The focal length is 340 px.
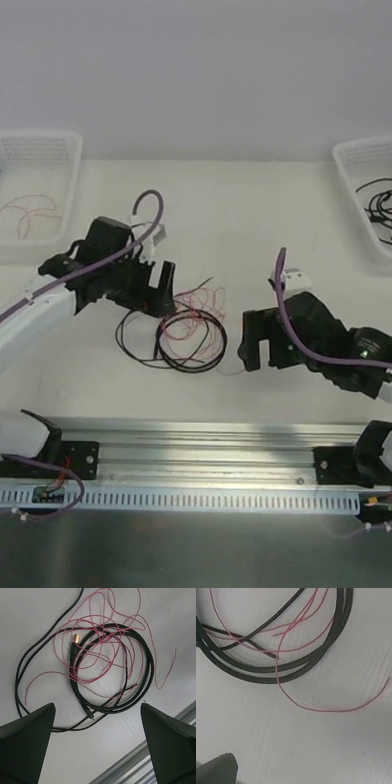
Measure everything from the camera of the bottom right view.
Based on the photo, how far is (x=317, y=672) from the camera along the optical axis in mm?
292

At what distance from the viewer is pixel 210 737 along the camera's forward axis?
0.330 meters

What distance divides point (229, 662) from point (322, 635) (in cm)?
8.6

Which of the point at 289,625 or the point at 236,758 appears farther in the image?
the point at 236,758

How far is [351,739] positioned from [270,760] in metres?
0.078

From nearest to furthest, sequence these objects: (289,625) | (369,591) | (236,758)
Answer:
(369,591), (289,625), (236,758)

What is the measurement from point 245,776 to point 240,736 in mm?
38

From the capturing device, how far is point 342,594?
0.916 feet

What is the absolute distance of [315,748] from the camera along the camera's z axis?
0.957 ft

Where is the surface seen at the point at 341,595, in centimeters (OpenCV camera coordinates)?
(3.9, -7.2, 27.9)

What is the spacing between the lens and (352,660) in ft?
0.920

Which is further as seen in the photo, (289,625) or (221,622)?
(221,622)

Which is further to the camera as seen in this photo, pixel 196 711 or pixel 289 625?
pixel 196 711

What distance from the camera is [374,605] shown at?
0.900 feet

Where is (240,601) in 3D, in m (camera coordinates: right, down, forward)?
(-0.046, -0.073, 0.317)

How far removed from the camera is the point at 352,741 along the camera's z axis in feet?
0.918

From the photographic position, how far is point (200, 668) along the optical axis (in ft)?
1.094

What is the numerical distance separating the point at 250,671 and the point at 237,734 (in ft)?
0.197

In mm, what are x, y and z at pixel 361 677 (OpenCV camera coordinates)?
(55, -7, 277)

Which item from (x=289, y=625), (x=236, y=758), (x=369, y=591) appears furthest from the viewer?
(x=236, y=758)

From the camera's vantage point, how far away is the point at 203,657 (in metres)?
0.333

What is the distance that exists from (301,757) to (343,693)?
6.7 centimetres

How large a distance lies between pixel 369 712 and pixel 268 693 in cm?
9.2
